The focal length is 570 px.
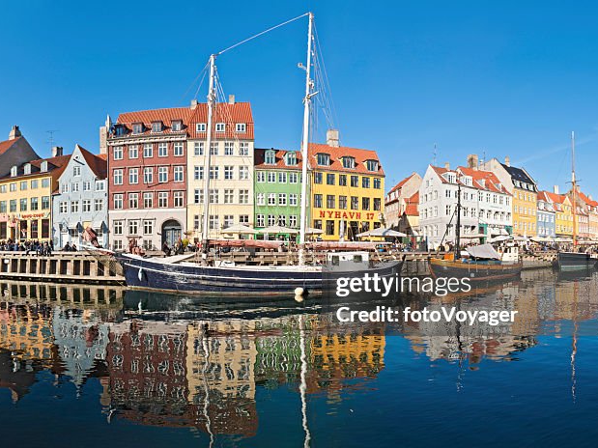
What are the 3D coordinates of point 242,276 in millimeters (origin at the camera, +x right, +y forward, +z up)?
(-3490, 34559, -3195)

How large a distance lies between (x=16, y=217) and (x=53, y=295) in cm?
4042

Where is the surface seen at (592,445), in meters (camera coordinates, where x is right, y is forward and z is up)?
(5.30, 11.22, -4.05)

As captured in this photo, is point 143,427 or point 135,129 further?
point 135,129

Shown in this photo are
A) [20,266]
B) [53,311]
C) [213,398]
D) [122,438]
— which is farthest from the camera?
[20,266]

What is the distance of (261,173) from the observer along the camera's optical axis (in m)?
63.8

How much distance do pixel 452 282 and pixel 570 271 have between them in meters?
33.3

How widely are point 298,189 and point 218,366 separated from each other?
161 ft

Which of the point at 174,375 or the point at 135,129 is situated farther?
the point at 135,129

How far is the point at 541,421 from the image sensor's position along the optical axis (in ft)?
40.8

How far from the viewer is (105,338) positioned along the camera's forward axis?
2095 centimetres

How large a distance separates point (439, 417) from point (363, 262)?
2924 cm

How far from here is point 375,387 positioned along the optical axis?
570 inches

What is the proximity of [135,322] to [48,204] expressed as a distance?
51659 mm

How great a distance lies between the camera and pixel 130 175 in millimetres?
63117

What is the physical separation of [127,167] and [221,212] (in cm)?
1229

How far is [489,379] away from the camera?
1558cm

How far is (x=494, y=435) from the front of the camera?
450 inches

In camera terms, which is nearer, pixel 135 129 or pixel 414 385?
pixel 414 385

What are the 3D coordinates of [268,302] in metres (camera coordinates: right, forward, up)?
(-1.84, 33.26, -4.57)

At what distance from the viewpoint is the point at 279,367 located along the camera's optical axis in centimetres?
1653

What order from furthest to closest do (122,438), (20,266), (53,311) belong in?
(20,266) → (53,311) → (122,438)

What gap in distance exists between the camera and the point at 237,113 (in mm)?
63290
